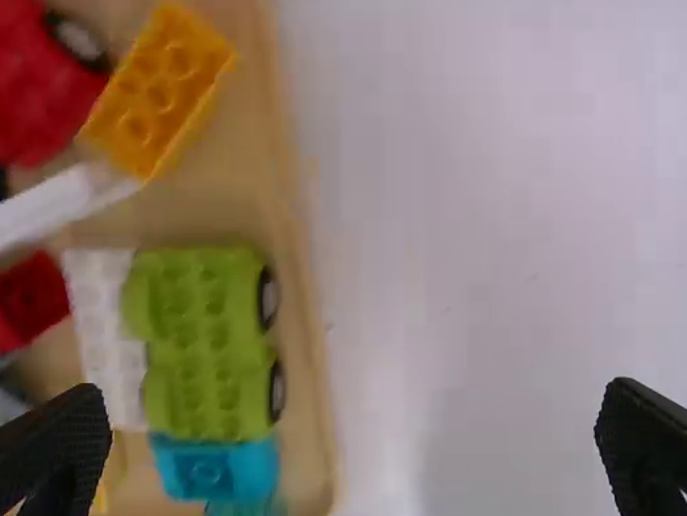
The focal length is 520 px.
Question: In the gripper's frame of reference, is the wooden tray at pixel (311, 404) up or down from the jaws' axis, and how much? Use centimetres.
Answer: down 11.8 centimetres

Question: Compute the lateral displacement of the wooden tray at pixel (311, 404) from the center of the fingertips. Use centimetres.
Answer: left 2.1 centimetres

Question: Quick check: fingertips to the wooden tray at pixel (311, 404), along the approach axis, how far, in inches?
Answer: 4.6 inches

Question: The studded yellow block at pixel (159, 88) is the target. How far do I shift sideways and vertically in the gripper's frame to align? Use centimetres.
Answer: left 7.0 centimetres / up 3.5 centimetres

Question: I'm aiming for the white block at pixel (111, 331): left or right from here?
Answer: left

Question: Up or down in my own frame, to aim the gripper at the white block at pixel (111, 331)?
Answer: down

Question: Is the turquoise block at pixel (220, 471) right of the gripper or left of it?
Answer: left

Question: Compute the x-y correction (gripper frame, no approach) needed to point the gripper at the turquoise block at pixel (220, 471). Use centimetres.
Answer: left 6.3 centimetres / down 13.8 centimetres

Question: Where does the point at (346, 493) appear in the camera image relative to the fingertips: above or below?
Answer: below

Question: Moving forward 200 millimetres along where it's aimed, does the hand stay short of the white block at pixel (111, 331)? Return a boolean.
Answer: false

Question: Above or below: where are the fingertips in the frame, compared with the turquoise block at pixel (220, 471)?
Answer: above

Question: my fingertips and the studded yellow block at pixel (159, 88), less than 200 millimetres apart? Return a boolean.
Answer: true

